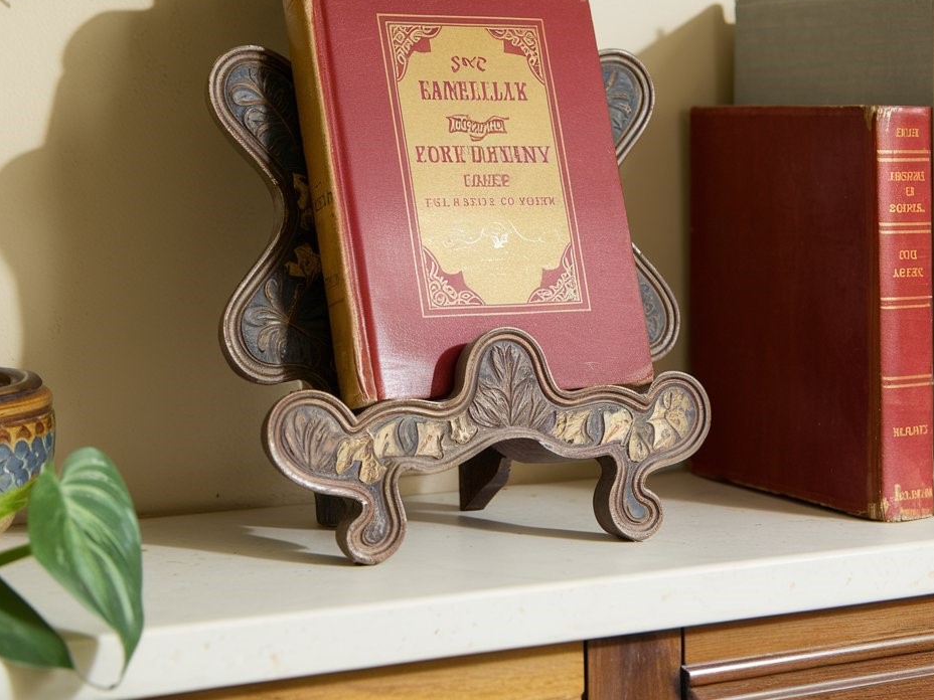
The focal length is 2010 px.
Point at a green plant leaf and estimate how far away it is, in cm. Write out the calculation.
Pixel: (92, 539)
Edges: (64, 461), (131, 657)
Span in pixels = sqrt((131 - 64)**2 + (657 - 461)**2) = 207 px
Real span ~ 7.8 cm
Distance = focal length * real span / span in pixels = 2010 * 7.8 / 207 = 75.7 cm
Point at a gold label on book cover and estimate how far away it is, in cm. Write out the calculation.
Pixel: (482, 165)
Edges: (449, 18), (515, 309)
Span in pixels = sqrt((515 - 449)**2 + (309 - 18)**2) = 298 px
Real span ~ 14.2 cm
Distance = focal length * real span / span in pixels = 2010 * 14.2 / 298 = 95.8 cm
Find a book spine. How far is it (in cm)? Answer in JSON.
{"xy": [324, 171], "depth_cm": 92.7}
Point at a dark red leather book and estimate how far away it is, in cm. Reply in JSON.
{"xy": [461, 164], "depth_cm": 95.0}
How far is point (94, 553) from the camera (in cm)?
76.0
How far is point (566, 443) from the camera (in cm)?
92.0
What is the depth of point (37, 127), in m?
1.000
